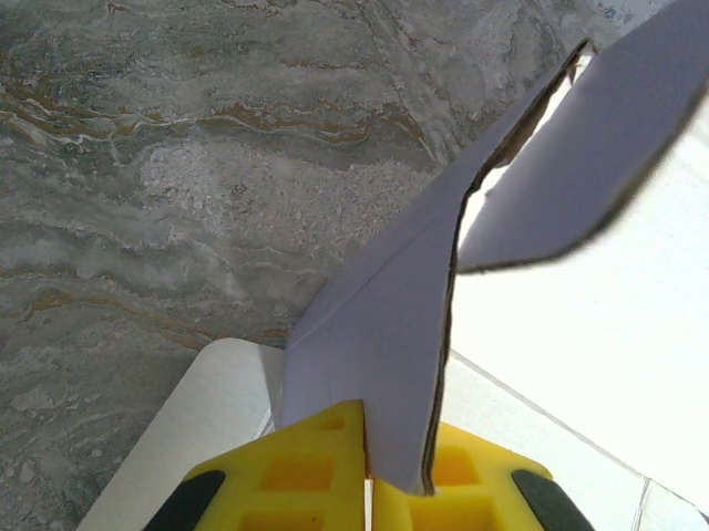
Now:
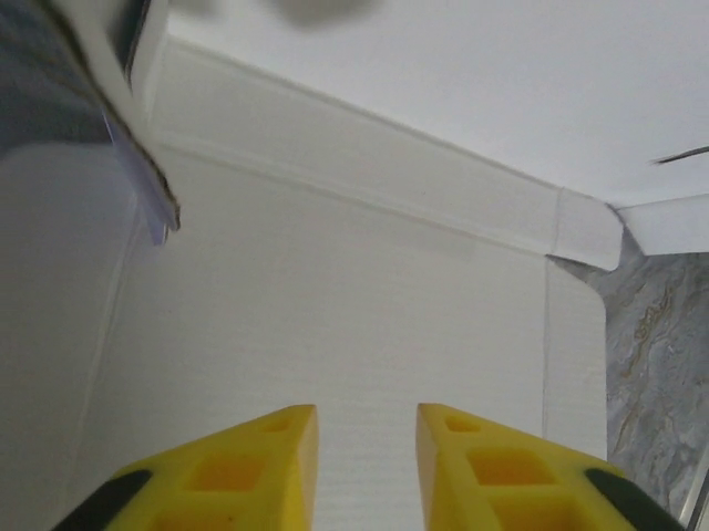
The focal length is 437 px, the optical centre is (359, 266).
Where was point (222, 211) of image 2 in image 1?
hidden
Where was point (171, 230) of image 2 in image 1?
hidden
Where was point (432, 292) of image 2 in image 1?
hidden
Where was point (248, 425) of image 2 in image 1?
on the gripper
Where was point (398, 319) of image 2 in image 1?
hidden
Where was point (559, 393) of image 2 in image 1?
out of view
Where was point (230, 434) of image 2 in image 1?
on the gripper
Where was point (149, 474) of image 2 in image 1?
on the gripper
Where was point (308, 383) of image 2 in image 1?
out of view
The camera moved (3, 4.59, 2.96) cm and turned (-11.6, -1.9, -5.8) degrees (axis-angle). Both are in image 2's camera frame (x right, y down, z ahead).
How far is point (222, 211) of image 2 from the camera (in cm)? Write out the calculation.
In image 1: hidden, so can't triangulate
Depth by eye ≈ 15.5 cm
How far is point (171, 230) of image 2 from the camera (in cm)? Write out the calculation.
In image 1: hidden, so can't triangulate
Depth by eye ≈ 14.6 cm
